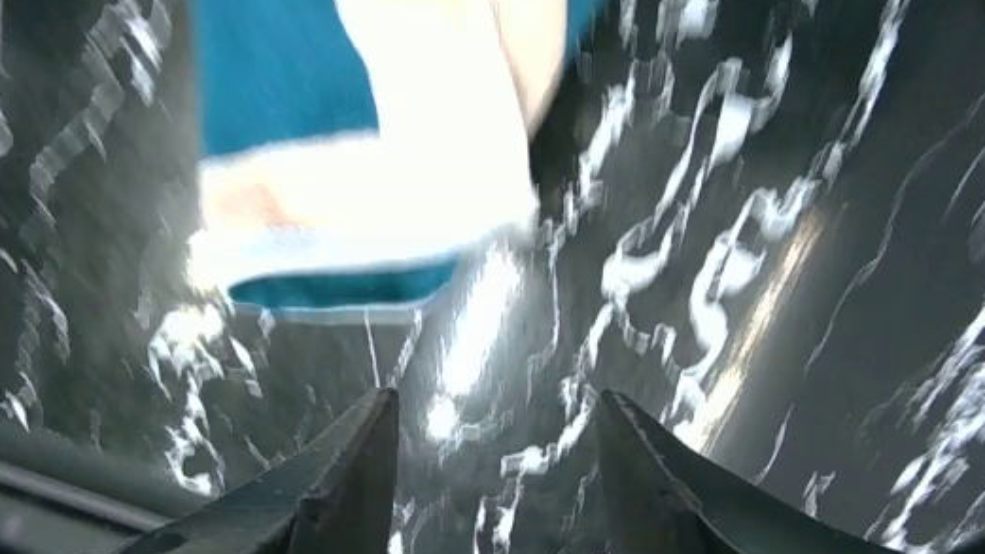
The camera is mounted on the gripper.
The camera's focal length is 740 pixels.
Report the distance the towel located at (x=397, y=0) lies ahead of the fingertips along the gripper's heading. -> ~0.159 m.
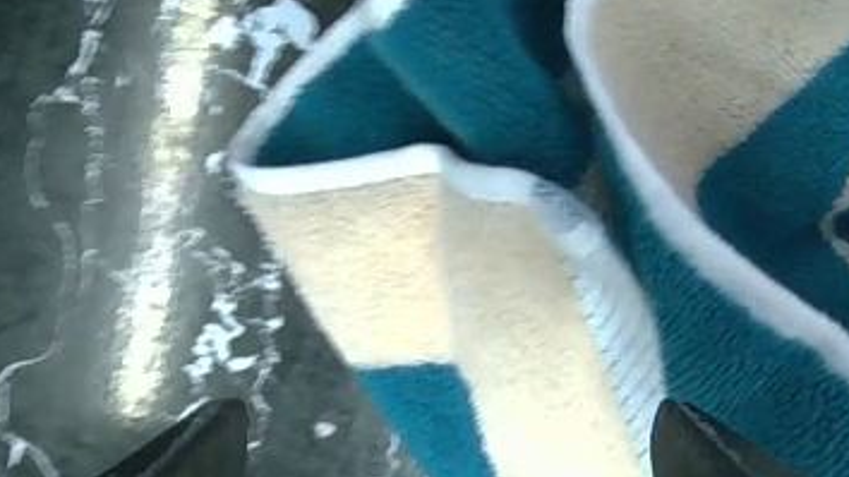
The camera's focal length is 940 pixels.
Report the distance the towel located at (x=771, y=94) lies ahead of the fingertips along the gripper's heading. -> ~0.071 m.
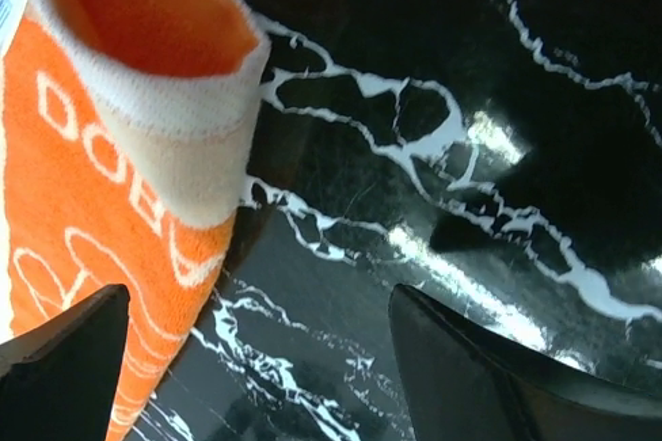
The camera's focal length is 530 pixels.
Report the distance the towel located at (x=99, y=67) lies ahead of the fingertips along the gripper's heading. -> ~0.027 m.
